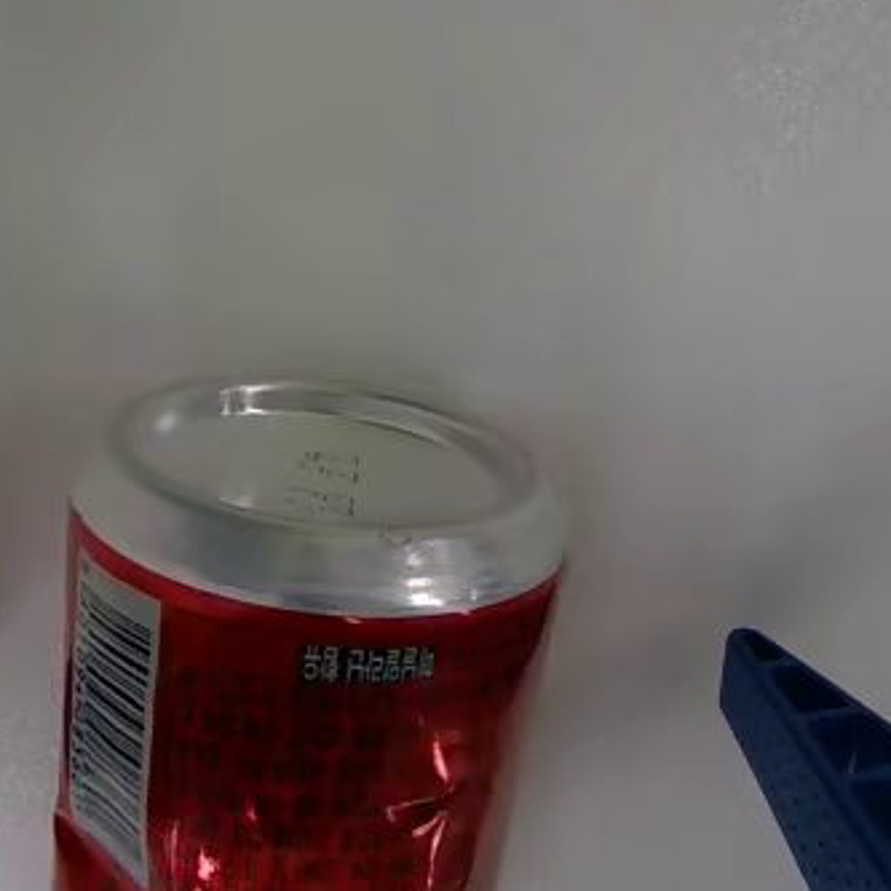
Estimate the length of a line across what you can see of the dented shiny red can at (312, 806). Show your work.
Actual span: about 4.3 cm
Edge pixels: (61, 794), (491, 816)
Span in pixels = sqrt((491 - 61)^2 + (816 - 794)^2) = 431 px
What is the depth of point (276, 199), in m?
0.132
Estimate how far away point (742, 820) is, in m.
0.149
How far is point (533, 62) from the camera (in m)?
0.126
